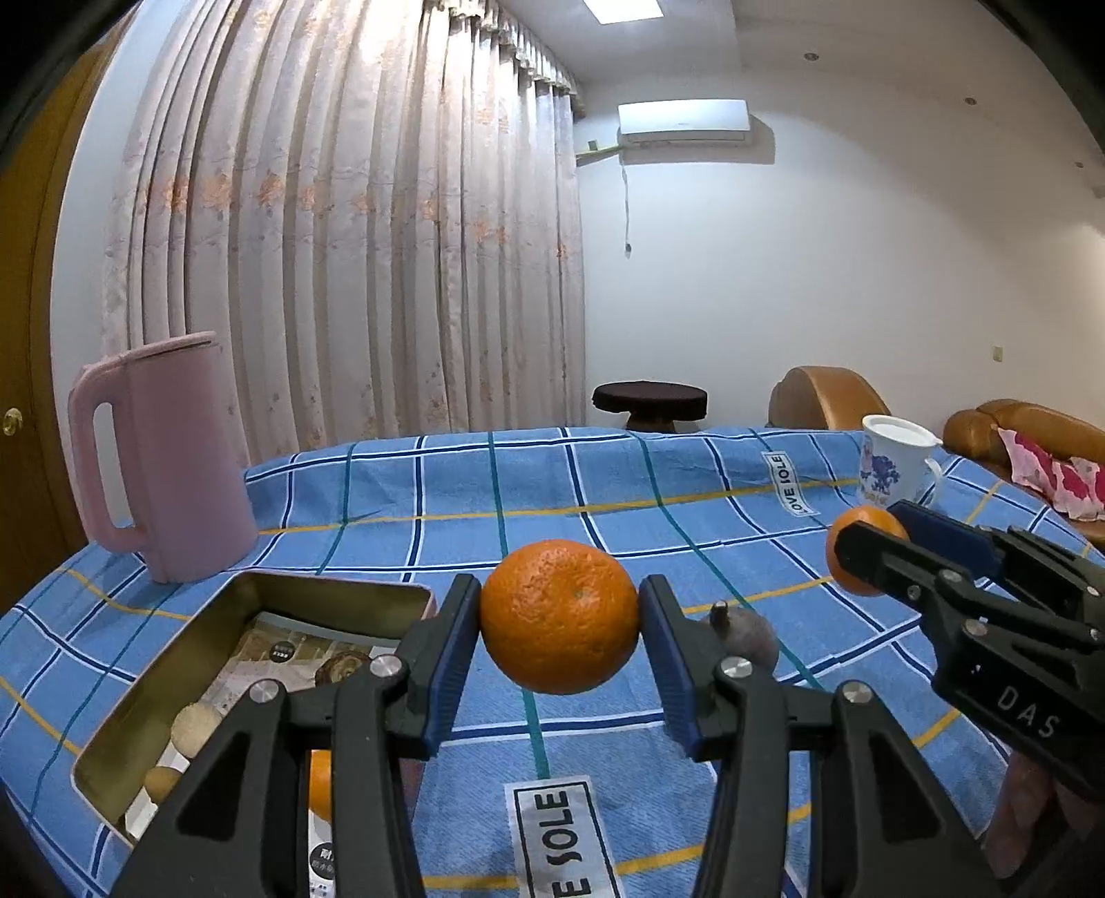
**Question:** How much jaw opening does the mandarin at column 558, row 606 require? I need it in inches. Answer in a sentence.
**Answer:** The width of the mandarin at column 558, row 606 is 1.7 in.

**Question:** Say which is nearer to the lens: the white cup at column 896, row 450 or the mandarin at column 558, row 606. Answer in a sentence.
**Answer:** Between the mandarin at column 558, row 606 and the white cup at column 896, row 450, the nearer to the camera turns out to be the mandarin.

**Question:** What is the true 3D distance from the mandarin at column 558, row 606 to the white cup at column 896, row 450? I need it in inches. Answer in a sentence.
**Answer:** In the real scene, the mandarin at column 558, row 606 and the white cup at column 896, row 450 are separated by 17.0 in, point to point.

